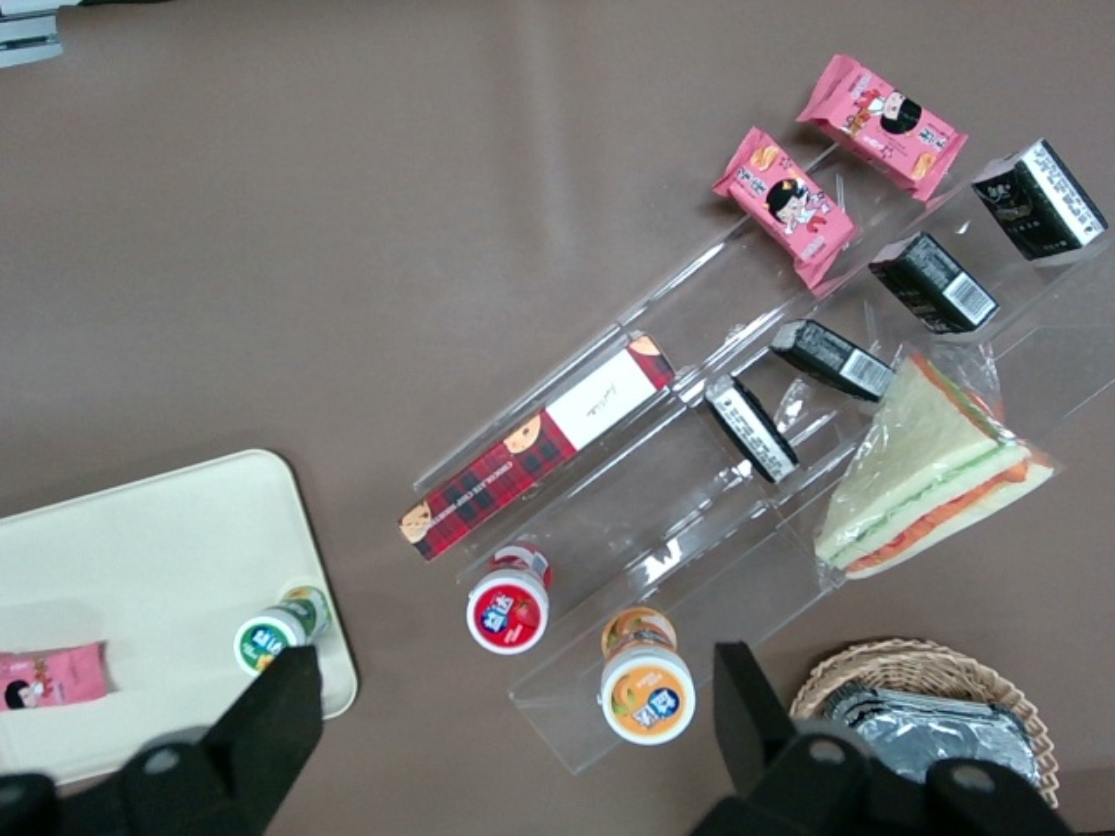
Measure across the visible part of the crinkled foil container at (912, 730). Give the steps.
Physical size ≈ 14.7 cm
Opposite edges: (848, 726), (1032, 755)
Apparent size = √((1032 - 848)² + (755 - 726)²) = 186 px
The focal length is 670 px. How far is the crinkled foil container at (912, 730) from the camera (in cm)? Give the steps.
Depth = focal length · physical size / apparent size = 670 · 14.7 / 186 = 53.0 cm
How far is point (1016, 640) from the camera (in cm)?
60.6
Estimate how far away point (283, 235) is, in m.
0.605
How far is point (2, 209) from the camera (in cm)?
61.5
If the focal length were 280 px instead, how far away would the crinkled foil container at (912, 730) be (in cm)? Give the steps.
Depth = focal length · physical size / apparent size = 280 · 14.7 / 186 = 22.1 cm
